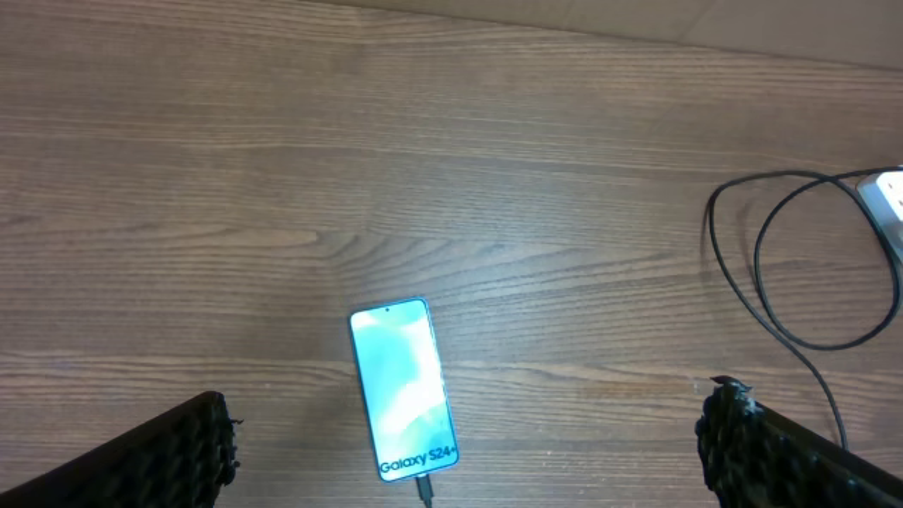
(1) Which way is the phone at (397, 353) from the gripper, left or right?
Options: right | left
Solution: left
(2) What's the along-axis gap between the gripper tips and the phone at (397, 353)?
Options: 48.8 centimeters | 86.4 centimeters | 27.6 centimeters | 152.9 centimeters
Solution: 27.6 centimeters
